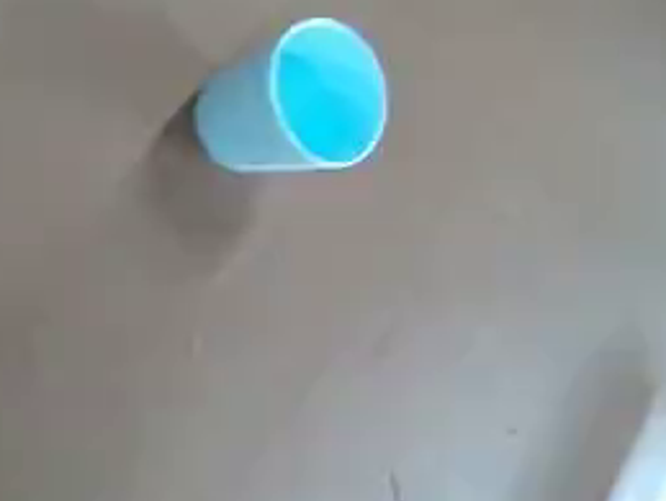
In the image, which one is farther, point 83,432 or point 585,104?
point 585,104

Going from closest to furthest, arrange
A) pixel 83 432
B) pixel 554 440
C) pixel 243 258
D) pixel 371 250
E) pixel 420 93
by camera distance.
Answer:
pixel 83 432 < pixel 243 258 < pixel 371 250 < pixel 420 93 < pixel 554 440

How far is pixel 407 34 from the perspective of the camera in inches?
26.76

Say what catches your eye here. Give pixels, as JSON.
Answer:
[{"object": "blue cup", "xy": [289, 101]}]

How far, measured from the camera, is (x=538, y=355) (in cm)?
74.3

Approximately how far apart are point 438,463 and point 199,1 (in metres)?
0.329

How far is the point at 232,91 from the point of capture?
0.517 m

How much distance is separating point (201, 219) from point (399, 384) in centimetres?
17.8

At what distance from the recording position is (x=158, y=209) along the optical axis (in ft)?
1.749

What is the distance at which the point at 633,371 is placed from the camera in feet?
2.688

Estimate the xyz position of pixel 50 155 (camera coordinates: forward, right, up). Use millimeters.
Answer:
(491, -143, 48)

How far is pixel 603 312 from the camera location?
31.51 inches

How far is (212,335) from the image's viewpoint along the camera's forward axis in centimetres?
55.1

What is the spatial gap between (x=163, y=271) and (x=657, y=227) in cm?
48.1

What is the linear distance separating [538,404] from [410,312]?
14.1 centimetres

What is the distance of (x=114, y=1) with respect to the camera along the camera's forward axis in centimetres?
52.4

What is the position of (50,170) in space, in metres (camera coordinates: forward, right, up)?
(0.491, -0.143, 0.040)

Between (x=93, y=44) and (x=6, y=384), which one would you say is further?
(x=93, y=44)
